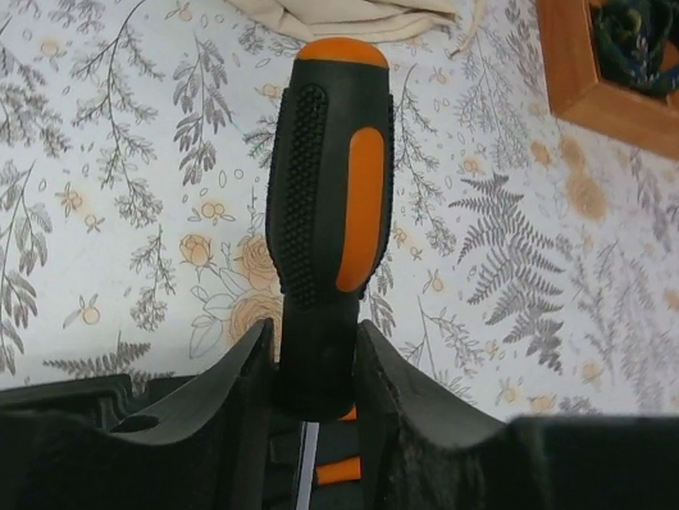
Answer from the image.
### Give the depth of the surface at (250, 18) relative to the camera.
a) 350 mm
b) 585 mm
a

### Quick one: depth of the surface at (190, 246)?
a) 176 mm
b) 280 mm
b

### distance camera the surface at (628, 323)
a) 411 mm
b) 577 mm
a

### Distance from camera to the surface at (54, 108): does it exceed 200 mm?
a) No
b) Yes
b

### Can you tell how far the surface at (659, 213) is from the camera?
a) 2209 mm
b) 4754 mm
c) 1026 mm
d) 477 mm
d

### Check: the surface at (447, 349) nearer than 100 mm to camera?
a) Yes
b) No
b

